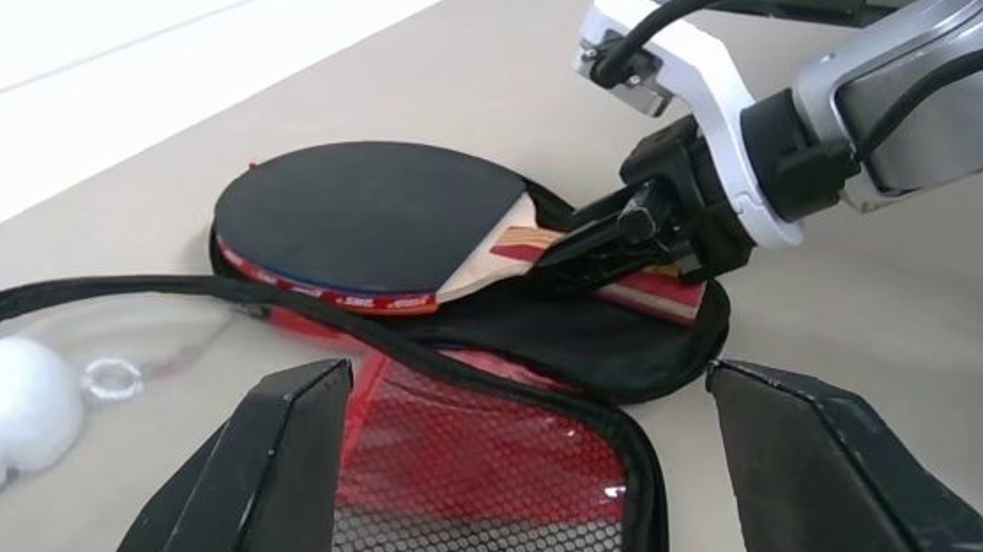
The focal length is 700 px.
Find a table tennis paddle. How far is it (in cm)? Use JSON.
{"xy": [472, 230], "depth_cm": 33.7}
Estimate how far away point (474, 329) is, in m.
0.300
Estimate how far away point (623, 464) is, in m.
0.244
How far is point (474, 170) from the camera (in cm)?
38.9
